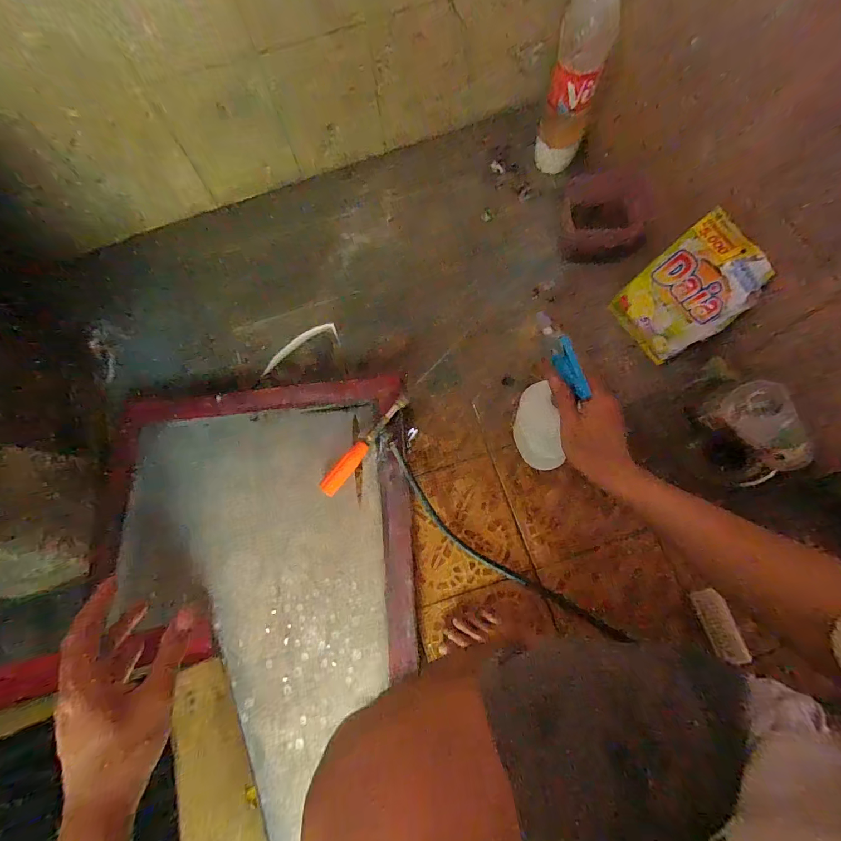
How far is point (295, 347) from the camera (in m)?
0.769
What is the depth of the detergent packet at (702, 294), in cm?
62.8
